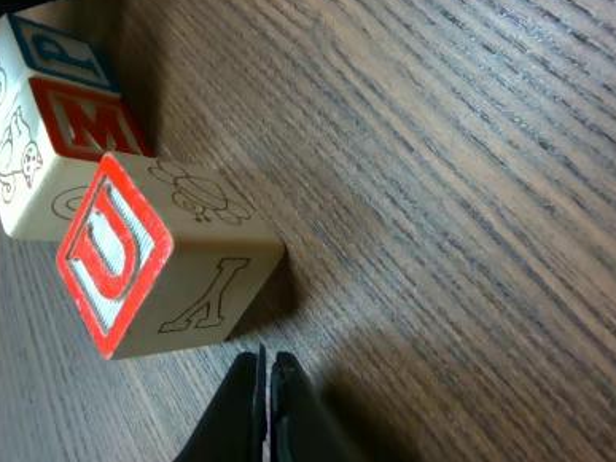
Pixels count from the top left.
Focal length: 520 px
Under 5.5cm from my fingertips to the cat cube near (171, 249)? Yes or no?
yes
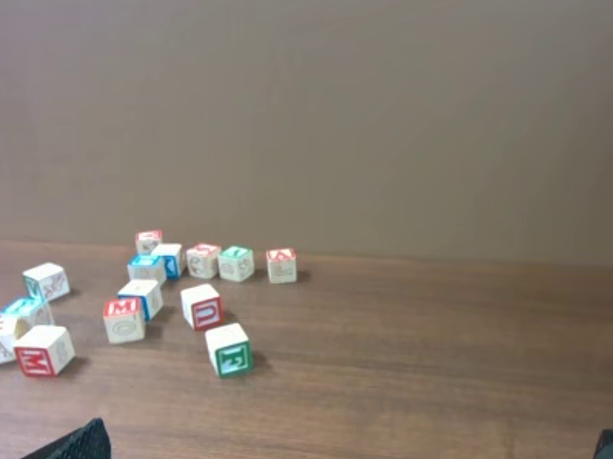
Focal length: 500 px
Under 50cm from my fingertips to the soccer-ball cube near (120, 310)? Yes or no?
yes
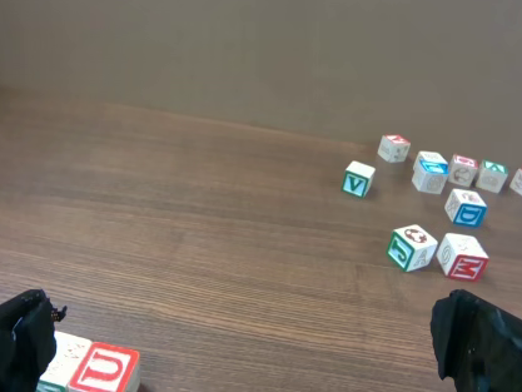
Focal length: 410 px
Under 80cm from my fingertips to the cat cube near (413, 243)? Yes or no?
yes
